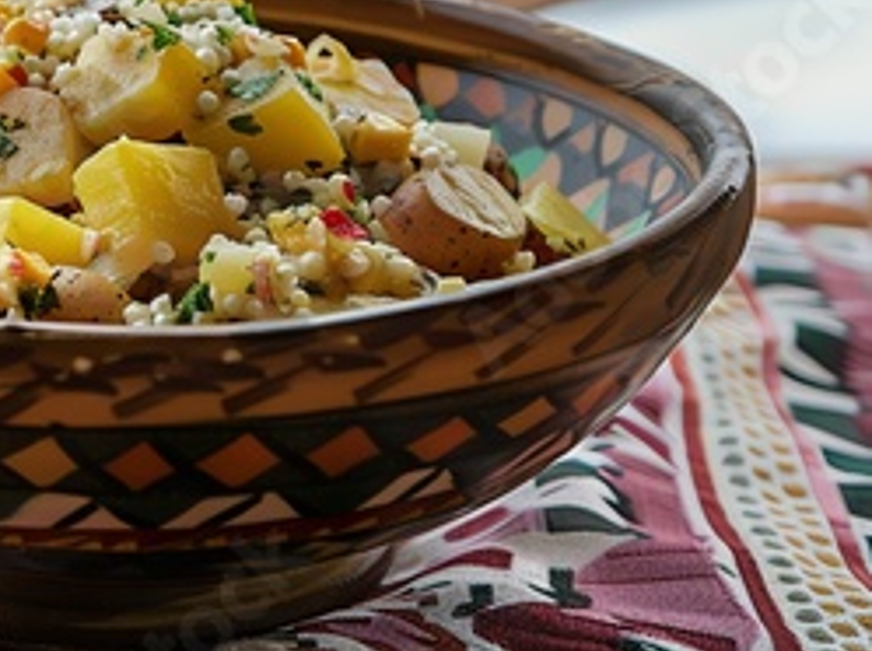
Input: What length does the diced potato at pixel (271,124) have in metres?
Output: 0.034
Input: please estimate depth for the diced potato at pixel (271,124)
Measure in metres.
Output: 0.768
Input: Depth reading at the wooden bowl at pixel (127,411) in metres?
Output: 0.674
